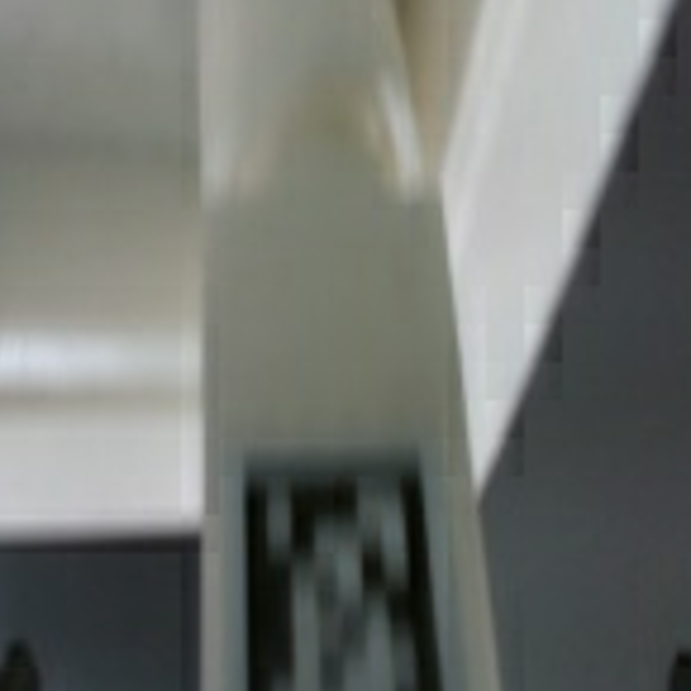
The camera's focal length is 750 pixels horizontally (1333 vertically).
> What's the z-distance of the leg seen at 326,269 from the camera, in centimeters? Digits only.
9.4
> Would the point at 355,54 be more than 30 cm from the camera in this shot?
nope
> Depth to the point at 121,436, please. (Unit: centimeters) Digits only.
13.0
> Measured from the camera, is the point at 431,378 farther than the point at 569,159?
nope
> Depth to the point at 21,216, please. (Unit: centimeters) Digits only.
13.1
> What's the depth of the point at 116,388 in this frame, in centimeters? Digits only.
12.6
